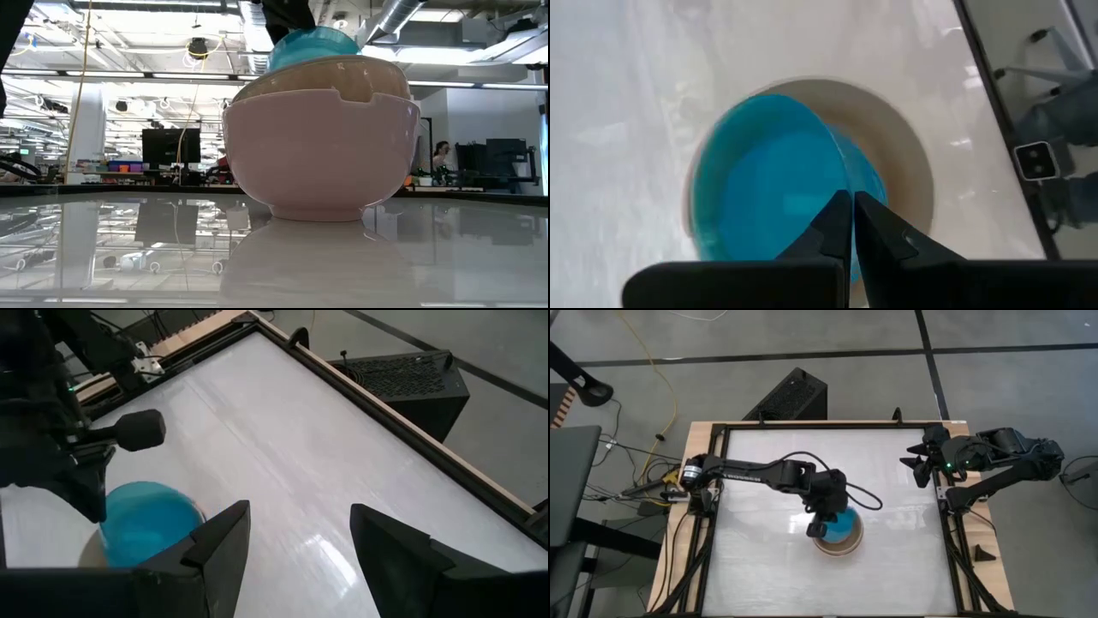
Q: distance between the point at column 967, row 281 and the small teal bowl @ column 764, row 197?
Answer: 5 inches
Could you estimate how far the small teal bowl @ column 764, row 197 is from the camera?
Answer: 6 inches
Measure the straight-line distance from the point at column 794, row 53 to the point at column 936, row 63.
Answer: 7 inches
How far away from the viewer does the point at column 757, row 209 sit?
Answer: 6 inches
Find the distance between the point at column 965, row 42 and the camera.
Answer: 14 inches
